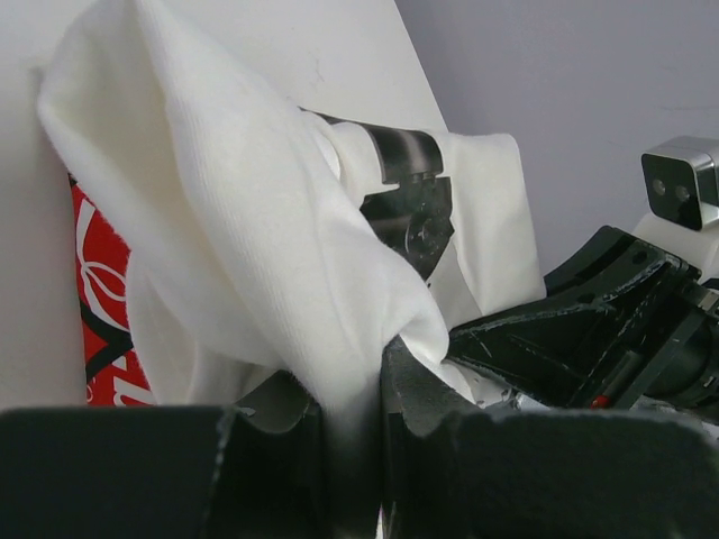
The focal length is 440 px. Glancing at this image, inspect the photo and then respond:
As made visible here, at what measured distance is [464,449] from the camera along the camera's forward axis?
0.101ft

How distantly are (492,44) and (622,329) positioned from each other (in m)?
0.442

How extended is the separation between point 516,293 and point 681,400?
4.24 inches

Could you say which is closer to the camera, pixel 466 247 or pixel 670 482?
pixel 670 482

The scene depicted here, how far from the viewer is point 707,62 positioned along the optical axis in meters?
0.459

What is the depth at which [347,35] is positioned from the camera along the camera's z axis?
0.416m

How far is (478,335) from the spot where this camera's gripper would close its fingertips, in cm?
11.1

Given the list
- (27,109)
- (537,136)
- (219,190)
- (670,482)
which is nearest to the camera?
(670,482)

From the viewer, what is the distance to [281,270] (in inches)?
3.32

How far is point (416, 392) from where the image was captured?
0.083 metres

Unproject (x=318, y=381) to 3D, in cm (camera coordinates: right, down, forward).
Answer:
(-0.9, 2.0, 8.8)

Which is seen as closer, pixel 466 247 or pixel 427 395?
pixel 427 395

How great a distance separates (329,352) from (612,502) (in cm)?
6.6

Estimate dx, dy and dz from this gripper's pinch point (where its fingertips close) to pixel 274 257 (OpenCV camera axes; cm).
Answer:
(-1.5, -2.2, -6.5)

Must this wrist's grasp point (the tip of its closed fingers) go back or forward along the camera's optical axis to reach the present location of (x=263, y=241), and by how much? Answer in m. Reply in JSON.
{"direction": "back", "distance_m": 0.066}

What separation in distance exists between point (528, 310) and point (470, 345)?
37 millimetres

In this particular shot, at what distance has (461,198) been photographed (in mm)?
213

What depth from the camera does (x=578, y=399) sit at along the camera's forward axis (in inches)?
9.31

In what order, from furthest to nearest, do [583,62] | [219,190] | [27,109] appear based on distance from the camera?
[583,62] > [27,109] > [219,190]

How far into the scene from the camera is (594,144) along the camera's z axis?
1.860 ft

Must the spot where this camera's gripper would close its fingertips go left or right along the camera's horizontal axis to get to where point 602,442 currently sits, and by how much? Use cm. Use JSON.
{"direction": "right", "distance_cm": 1.9}

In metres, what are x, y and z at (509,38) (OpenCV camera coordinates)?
(0.179, -0.297, 0.521)

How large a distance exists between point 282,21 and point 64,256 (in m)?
0.252

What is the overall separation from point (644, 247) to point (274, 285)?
232 mm

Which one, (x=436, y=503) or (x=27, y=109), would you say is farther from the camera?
(x=27, y=109)

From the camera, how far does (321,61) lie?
38.2 cm

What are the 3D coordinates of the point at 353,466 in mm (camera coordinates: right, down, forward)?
(-2, 39, 92)
